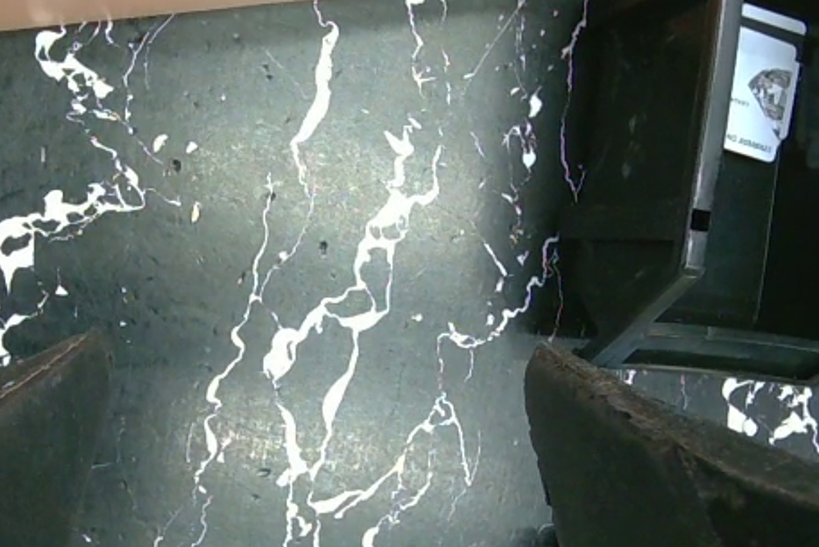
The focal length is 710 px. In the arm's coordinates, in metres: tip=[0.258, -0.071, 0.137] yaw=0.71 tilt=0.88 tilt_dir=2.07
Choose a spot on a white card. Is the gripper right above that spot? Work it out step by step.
White card: at (767, 65)
Spot straight below the gripper: (239, 309)
Gap right in the picture ≈ 0.232 m
Gap up in the picture ≈ 0.107 m
Picture right, in the arm's axes = (cos(yaw), sin(yaw)) = (cos(0.71), sin(0.71)) = (0.758, 0.652)
Picture up, in the arm's axes = (-sin(yaw), cos(yaw)) = (-0.652, 0.758)
Move = gap right * picture right + gap up * picture up = 0.232 * (0.758, 0.652) + 0.107 * (-0.652, 0.758) = (0.106, 0.232) m
New position = tip + move = (0.258, -0.071) + (0.106, 0.232) = (0.364, 0.161) m
Distance to move = sqrt(0.106^2 + 0.232^2) = 0.255 m
Lined up (within 0.02 m)? 0.255 >= 0.02, so no
